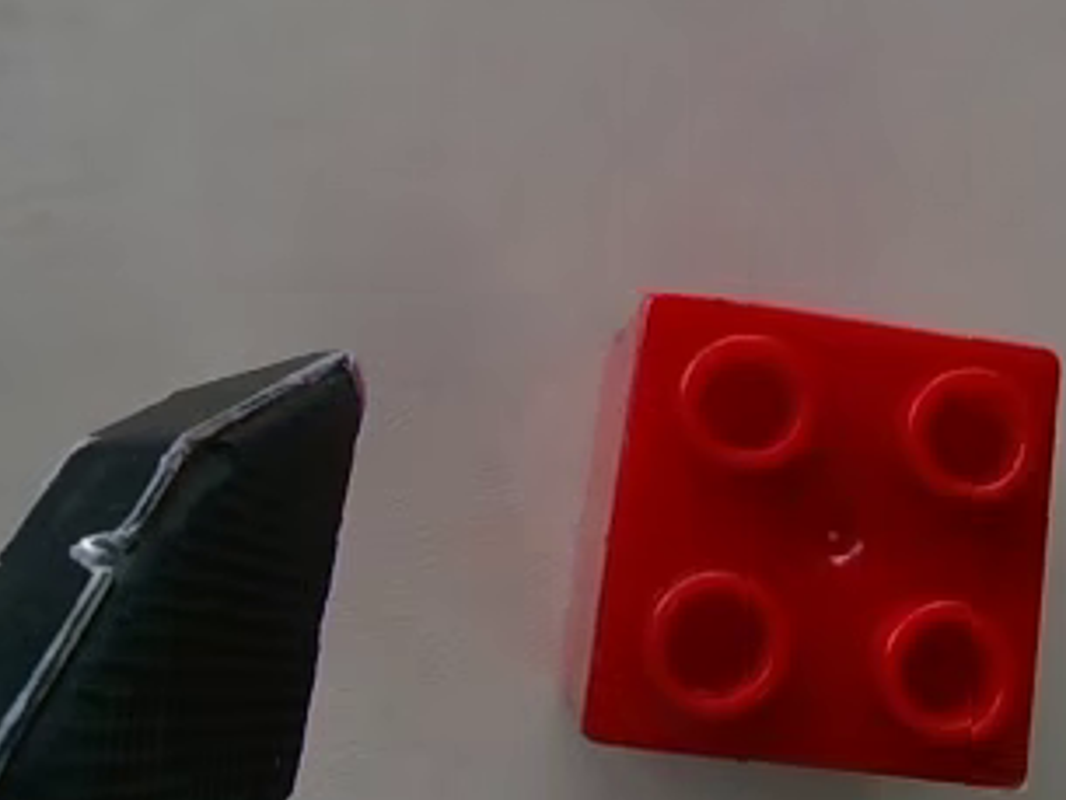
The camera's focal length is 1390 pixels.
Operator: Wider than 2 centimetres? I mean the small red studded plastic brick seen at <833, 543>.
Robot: Yes.
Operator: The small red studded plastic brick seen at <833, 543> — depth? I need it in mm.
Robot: 104 millimetres.
